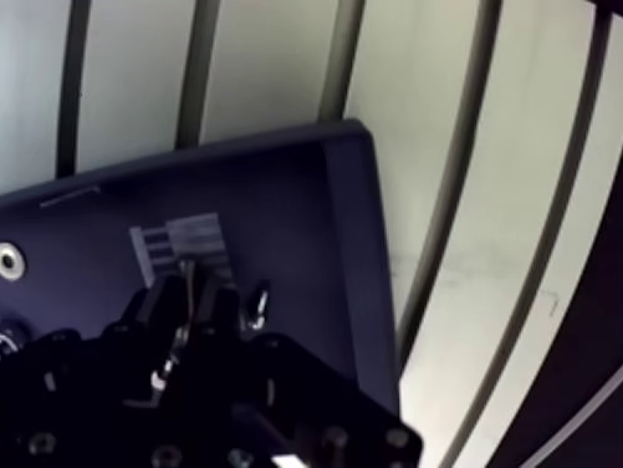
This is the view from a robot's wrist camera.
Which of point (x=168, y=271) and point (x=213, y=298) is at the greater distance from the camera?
point (x=168, y=271)
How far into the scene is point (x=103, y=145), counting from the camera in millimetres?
169
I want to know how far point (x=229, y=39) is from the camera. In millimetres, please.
157
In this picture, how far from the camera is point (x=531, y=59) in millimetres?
158
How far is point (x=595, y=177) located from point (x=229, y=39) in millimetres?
156
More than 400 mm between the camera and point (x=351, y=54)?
nope
